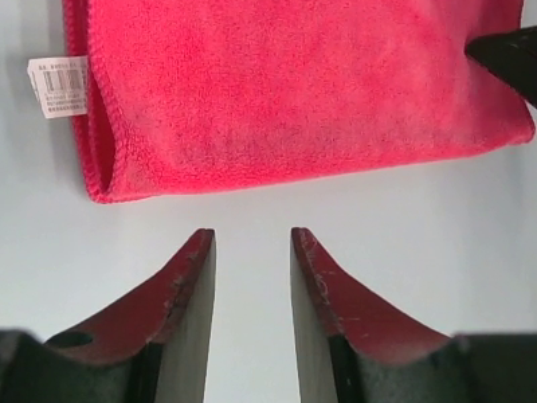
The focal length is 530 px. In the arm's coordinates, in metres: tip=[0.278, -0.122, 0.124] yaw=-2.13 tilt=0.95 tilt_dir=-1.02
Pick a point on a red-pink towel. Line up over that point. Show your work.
Red-pink towel: at (271, 22)
Spot straight below the gripper: (129, 203)
Offset right in the image ≈ 0.074 m
Offset up in the image ≈ 0.090 m
Image right, in the arm's axes = (cos(yaw), sin(yaw)) = (cos(-2.13), sin(-2.13)) = (-0.531, -0.848)
Image up, in the arm's axes = (-sin(yaw), cos(yaw)) = (0.848, -0.531)
Move = offset right × image right + offset up × image up = 0.074 × (-0.531, -0.848) + 0.090 × (0.848, -0.531) = (0.037, -0.111) m
Goal = tip + move = (0.278, -0.122) + (0.037, -0.111) = (0.315, -0.233) m
Length of the move = √(0.037² + (-0.111)²) = 0.117 m
Lined up already (within 0.02 m)? 0.117 ≥ 0.02, so no
